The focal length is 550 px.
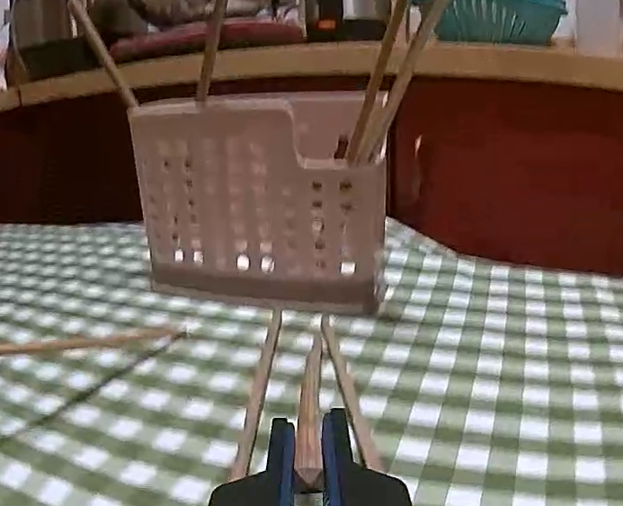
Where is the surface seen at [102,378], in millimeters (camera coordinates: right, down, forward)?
(-127, 75, 311)

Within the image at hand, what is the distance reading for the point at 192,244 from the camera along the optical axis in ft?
1.313

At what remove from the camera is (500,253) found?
0.689 meters

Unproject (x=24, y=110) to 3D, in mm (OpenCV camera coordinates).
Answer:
(-550, -285, 944)

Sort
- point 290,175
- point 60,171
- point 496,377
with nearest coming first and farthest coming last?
point 496,377
point 290,175
point 60,171

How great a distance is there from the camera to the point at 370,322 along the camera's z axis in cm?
36.9

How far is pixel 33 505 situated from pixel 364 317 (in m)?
0.243

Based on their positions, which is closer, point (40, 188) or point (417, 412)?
point (417, 412)

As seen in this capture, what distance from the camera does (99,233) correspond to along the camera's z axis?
59.0cm

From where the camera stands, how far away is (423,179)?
0.696 m

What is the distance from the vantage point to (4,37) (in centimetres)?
111.6

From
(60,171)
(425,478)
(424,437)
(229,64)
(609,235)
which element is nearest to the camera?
(425,478)

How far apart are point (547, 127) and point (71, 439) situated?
593 mm

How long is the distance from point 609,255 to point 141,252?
553 mm

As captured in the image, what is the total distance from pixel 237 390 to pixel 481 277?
22.8cm

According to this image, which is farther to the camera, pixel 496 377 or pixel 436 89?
pixel 436 89

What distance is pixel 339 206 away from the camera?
356 mm

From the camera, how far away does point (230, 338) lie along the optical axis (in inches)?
13.98

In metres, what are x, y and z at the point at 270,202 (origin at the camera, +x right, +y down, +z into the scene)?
(-0.027, -0.033, 0.365)

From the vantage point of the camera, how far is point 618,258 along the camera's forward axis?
2.050 ft

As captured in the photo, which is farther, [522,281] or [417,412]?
[522,281]

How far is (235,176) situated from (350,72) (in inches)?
14.38

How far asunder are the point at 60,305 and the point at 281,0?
1062mm
